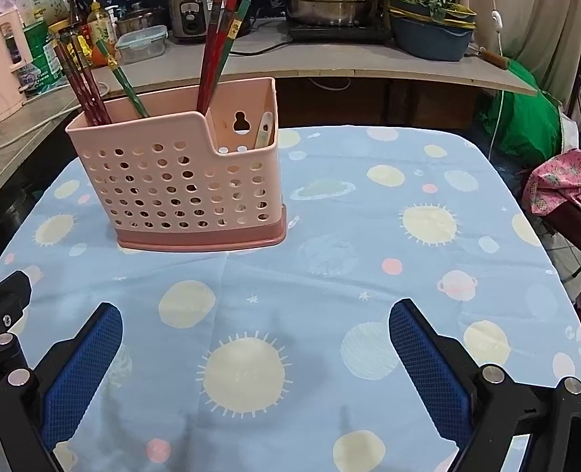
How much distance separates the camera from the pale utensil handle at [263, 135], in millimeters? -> 293 millimetres
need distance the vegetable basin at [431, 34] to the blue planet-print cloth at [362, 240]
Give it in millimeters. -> 610 millimetres
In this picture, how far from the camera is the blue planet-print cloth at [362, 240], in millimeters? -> 321 millimetres
